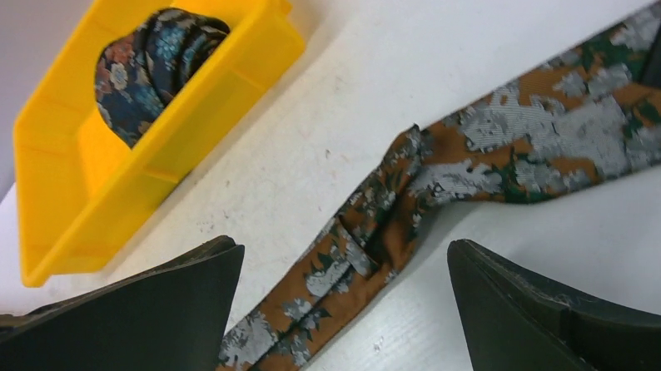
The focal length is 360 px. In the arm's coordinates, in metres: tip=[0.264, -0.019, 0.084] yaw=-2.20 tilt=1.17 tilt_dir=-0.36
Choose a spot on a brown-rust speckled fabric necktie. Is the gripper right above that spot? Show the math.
Brown-rust speckled fabric necktie: pixel (572, 128)
Going straight down, the gripper lands at: (415, 254)
Error right in the image ≈ 0.089 m
Error up in the image ≈ 0.061 m
Image right, in the arm's axes = (cos(yaw), sin(yaw)) = (cos(-2.20), sin(-2.20)) = (-0.589, -0.808)
Image up, in the arm's axes = (-sin(yaw), cos(yaw)) = (0.808, -0.589)
Move = error right * image right + error up * image up = 0.089 * (-0.589, -0.808) + 0.061 * (0.808, -0.589) = (-0.003, -0.108) m
New position = tip + move = (0.264, -0.019) + (-0.003, -0.108) = (0.261, -0.127) m
Distance to move = sqrt((-0.003)^2 + (-0.108)^2) = 0.108 m
Lined up (within 0.02 m)? 0.108 >= 0.02, so no
